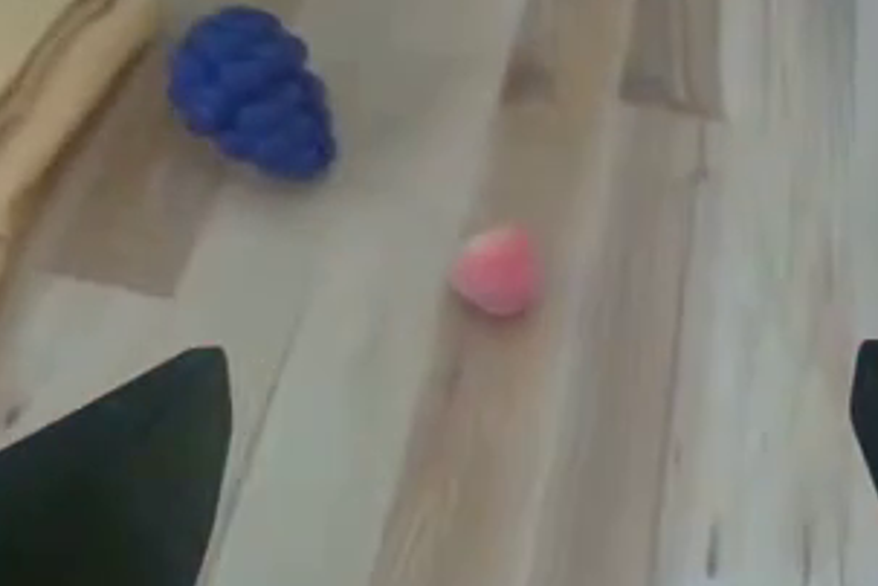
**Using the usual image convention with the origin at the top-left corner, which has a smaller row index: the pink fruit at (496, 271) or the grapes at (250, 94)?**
the grapes

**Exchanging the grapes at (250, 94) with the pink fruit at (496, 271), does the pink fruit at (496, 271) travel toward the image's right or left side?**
left

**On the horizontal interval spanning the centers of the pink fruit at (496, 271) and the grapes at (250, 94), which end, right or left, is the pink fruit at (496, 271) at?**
right

